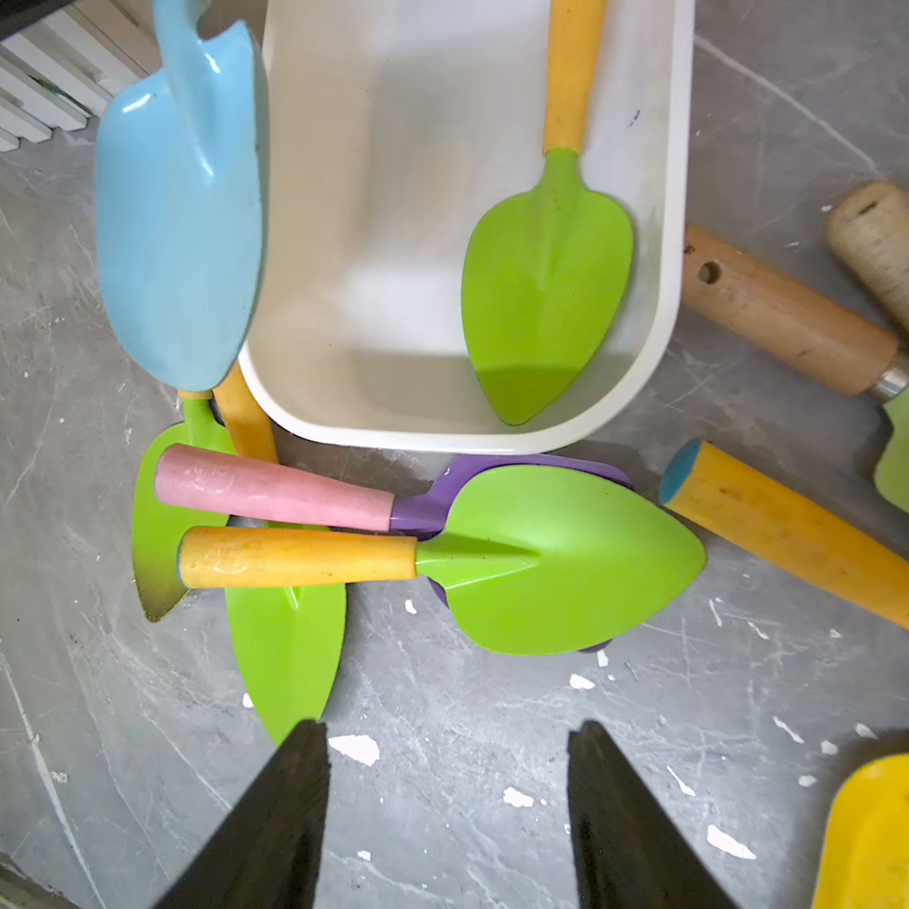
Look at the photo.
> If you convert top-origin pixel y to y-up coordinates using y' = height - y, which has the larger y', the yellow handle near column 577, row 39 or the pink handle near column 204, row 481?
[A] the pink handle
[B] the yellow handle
B
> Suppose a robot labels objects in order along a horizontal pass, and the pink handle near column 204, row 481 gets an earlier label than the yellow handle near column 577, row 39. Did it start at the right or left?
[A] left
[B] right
A
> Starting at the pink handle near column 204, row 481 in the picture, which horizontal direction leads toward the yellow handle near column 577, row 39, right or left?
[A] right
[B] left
A
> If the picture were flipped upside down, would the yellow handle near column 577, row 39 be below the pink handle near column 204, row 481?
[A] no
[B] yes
B
